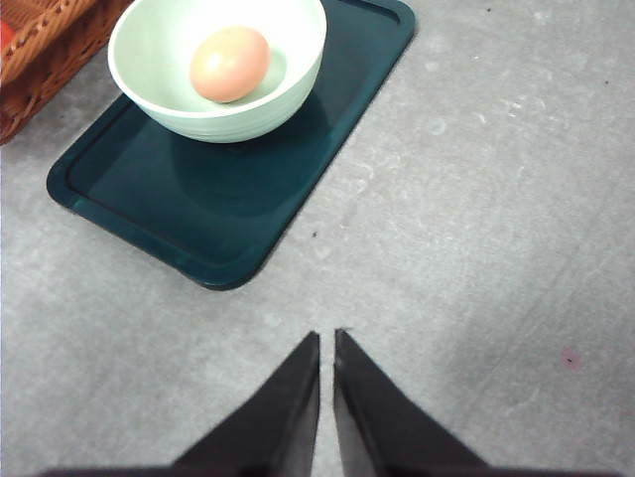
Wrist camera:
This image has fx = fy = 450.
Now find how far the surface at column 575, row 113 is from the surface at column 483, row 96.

~62mm

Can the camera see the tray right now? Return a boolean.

true

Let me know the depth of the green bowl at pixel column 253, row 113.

~252mm

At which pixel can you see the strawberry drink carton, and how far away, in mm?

not in view

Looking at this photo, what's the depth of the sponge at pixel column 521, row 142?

no sponge visible

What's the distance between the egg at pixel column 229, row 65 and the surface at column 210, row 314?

~158mm

